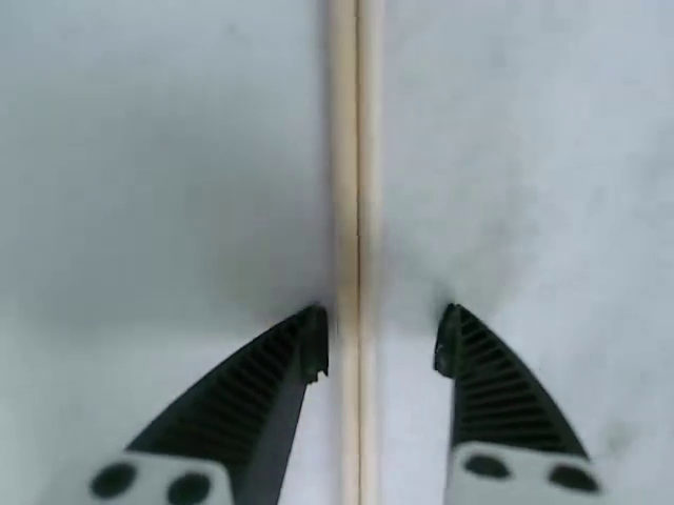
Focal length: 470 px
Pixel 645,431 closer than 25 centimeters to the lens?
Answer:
Yes.
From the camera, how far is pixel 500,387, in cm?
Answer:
10 centimeters.
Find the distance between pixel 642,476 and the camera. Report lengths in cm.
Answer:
15 centimeters.
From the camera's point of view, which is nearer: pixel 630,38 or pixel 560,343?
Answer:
Pixel 630,38.
